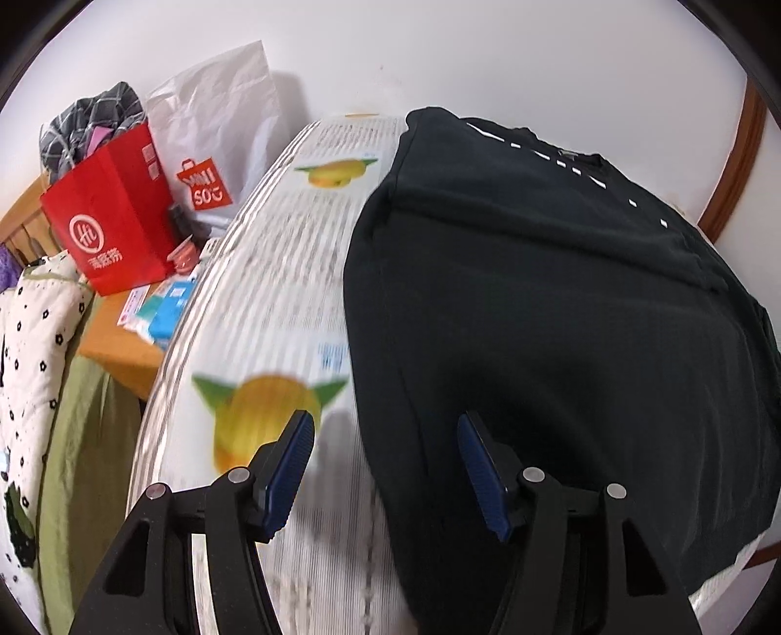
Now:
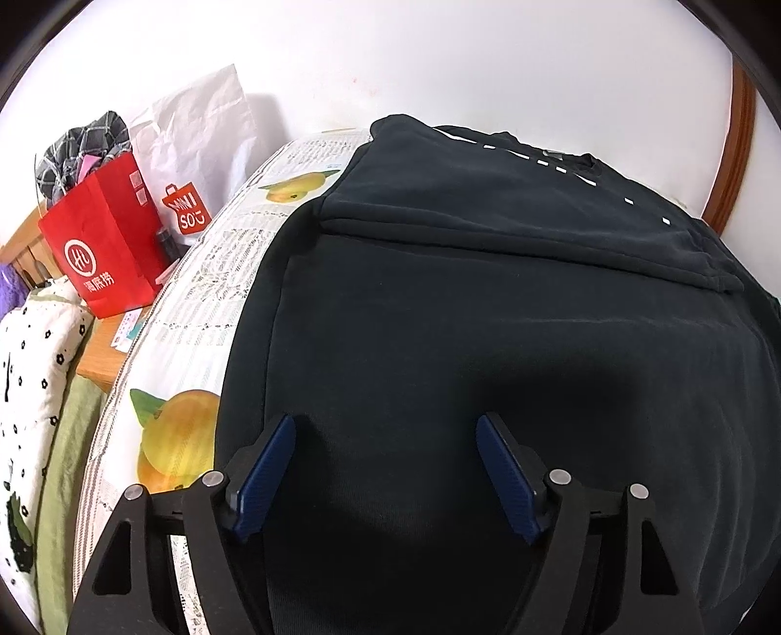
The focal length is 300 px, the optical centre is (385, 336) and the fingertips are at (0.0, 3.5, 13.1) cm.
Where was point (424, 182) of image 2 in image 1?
[471, 174]
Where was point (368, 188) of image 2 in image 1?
[427, 175]
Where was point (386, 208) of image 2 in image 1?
[446, 194]
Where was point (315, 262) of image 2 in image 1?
[395, 236]
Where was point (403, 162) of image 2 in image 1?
[452, 157]
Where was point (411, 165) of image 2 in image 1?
[459, 160]
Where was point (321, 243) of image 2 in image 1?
[391, 220]
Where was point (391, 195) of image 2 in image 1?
[447, 183]
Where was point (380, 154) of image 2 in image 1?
[428, 145]
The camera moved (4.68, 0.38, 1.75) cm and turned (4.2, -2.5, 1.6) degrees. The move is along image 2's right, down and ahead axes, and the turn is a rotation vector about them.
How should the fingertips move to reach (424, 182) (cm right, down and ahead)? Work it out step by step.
In image 1: (471, 174)
Lens distortion: too large to triangulate
Estimated depth ≈ 21.3 cm
Right of the camera ≈ 3.1 cm
Down from the camera ≈ -12.1 cm
From the fingertips = (right, down, depth) - fingertips = (3.1, -12.1, 21.3) - (0.0, 3.5, 13.1) = (3.1, -15.6, 8.2) cm
Between the fingers? no
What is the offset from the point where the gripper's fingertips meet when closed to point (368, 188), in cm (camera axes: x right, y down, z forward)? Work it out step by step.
In image 1: (427, 175)
Lens distortion: too large to triangulate
Estimated depth ≈ 20.2 cm
Right of the camera ≈ -1.3 cm
Down from the camera ≈ -10.9 cm
From the fingertips = (right, down, depth) - fingertips = (-1.3, -10.9, 20.2) - (0.0, 3.5, 13.1) = (-1.3, -14.4, 7.1) cm
Between the fingers? no
